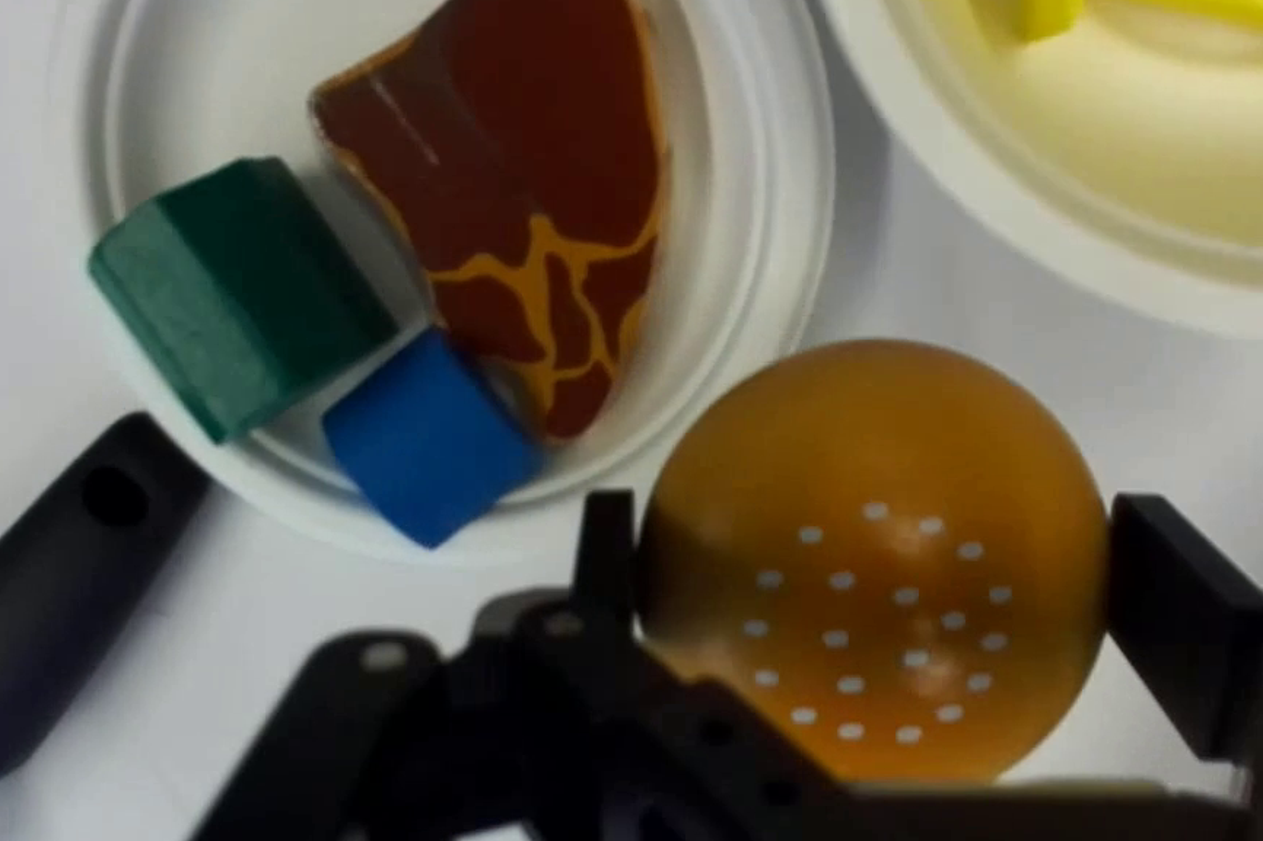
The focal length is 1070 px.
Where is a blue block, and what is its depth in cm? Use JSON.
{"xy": [430, 435], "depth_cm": 19.9}
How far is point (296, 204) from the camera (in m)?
0.195
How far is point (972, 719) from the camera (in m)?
0.149
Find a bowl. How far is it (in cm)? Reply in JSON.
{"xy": [1187, 284], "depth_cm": 17.2}
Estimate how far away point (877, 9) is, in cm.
17.0
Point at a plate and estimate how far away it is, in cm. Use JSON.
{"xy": [786, 175], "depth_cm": 19.0}
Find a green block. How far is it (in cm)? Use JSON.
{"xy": [242, 289], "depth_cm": 18.4}
